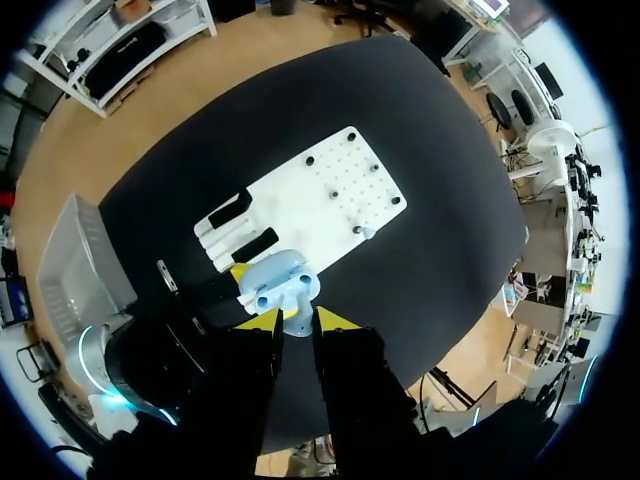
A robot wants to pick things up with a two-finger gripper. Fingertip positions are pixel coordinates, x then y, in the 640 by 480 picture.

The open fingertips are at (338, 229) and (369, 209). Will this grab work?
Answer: No

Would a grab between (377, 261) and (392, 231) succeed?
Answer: No

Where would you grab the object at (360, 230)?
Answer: [[357, 244], [366, 222]]

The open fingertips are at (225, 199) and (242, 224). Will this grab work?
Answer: Yes

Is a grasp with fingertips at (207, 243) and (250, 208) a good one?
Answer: No

